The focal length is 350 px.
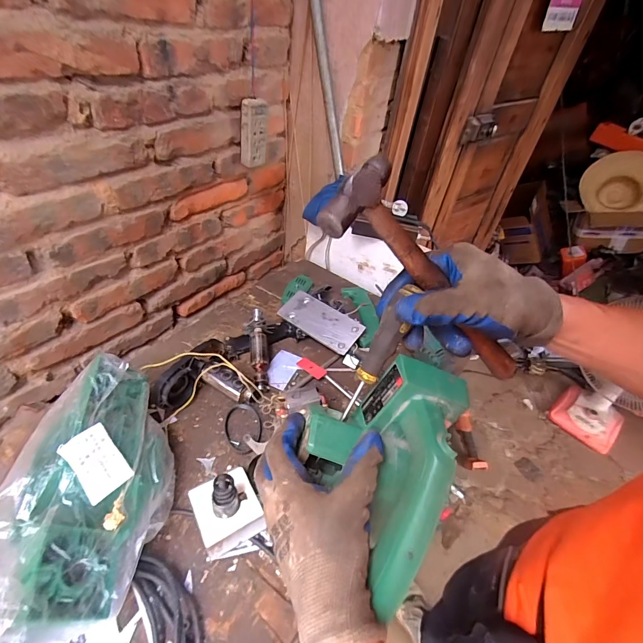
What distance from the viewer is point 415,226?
30.66 inches

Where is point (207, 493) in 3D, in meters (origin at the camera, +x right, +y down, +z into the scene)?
(-0.150, 0.228, 0.468)

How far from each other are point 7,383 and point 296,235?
79.3 centimetres

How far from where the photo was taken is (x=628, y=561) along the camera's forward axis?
0.252m

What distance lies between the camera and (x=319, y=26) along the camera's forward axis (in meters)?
0.778

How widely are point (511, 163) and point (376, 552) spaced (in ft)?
4.647

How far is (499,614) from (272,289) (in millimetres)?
679

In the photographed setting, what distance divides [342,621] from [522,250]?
2213mm

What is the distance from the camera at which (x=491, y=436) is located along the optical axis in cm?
147.0

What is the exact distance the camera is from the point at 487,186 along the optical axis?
1287mm

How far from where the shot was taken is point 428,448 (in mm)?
273

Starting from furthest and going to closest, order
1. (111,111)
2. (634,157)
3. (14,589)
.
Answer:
(634,157) > (111,111) > (14,589)

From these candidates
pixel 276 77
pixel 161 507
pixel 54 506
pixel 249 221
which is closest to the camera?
pixel 54 506

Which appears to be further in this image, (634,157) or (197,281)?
(634,157)

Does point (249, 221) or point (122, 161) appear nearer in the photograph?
point (122, 161)

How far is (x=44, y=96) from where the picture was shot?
503 mm

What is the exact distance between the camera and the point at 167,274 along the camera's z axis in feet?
2.718

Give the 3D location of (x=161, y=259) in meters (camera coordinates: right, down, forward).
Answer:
(-0.358, -0.138, 0.789)

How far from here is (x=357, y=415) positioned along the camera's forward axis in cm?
35.1

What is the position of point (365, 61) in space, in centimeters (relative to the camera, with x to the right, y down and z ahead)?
(9.6, -56.5, 76.9)

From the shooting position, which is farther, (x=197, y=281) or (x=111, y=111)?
(x=197, y=281)

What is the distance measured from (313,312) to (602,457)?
4.875ft

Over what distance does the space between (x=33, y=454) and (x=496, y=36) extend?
1174 mm
